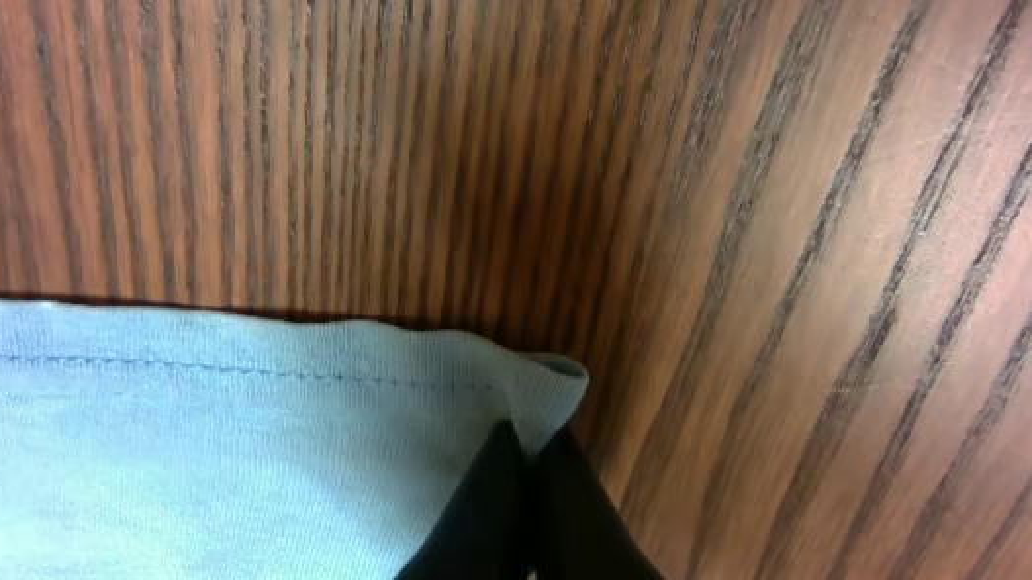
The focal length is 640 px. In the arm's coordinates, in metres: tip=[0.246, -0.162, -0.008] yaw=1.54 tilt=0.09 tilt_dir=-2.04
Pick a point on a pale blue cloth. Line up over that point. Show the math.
Pale blue cloth: pixel (149, 441)
Going straight down, the gripper lands at: (528, 453)
Error right in the image ≈ -0.062 m
Error up in the image ≈ -0.004 m
Image right, in the arm's axes = (cos(yaw), sin(yaw)) = (cos(1.54), sin(1.54)) = (0.031, 1.000)
Image up, in the arm's axes = (-sin(yaw), cos(yaw)) = (-1.000, 0.031)
Move = error right × image right + error up × image up = -0.062 × (0.031, 1.000) + (-0.004) × (-1.000, 0.031) = (0.002, -0.062) m
Target = tip + move = (0.246, -0.162) + (0.002, -0.062) = (0.248, -0.224) m
Length of the move = √(0.002² + (-0.062)²) = 0.062 m
Lined up already (within 0.02 m)? 0.062 ≥ 0.02, so no
